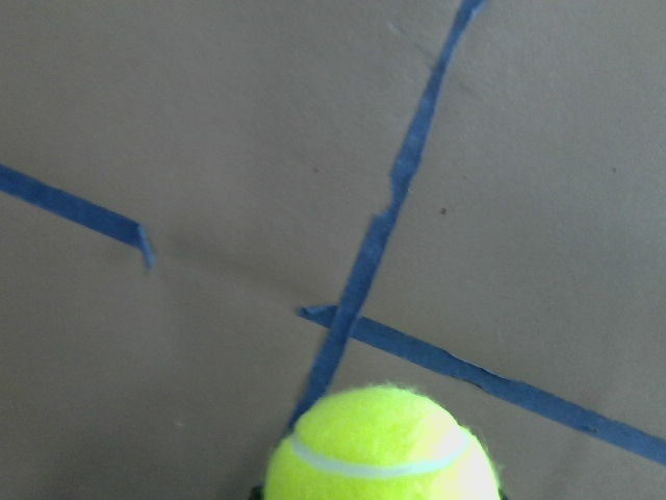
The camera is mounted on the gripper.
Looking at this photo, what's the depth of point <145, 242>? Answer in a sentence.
Point <145, 242> appears at a camera distance of 19.8 centimetres.
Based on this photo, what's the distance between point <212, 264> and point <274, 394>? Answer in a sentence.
A straight line from point <212, 264> to point <274, 394> would be 6.0 centimetres long.
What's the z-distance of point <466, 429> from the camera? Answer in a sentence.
The camera is separated from point <466, 429> by 20.1 centimetres.
